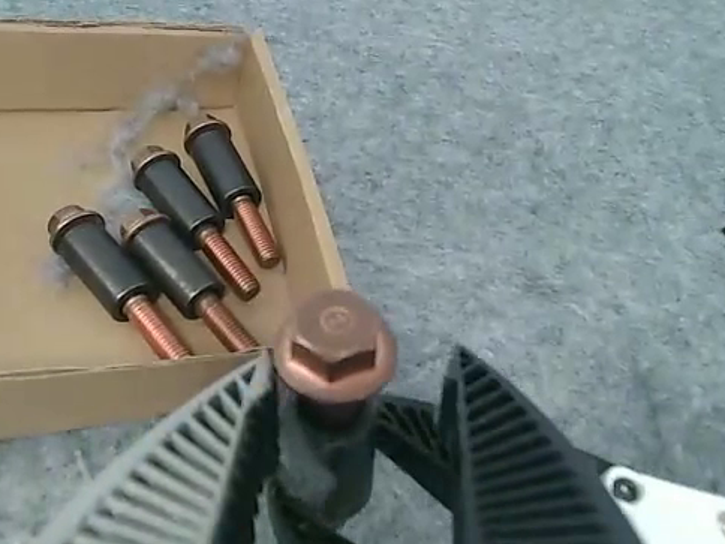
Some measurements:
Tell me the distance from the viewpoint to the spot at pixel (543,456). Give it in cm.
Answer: 9.8cm.
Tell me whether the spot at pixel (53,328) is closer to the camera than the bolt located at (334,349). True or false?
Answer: False.
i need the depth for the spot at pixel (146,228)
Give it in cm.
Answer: 25.5cm.
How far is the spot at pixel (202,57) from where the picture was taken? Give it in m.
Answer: 0.295m.
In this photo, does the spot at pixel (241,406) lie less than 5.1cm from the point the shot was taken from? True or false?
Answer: False.
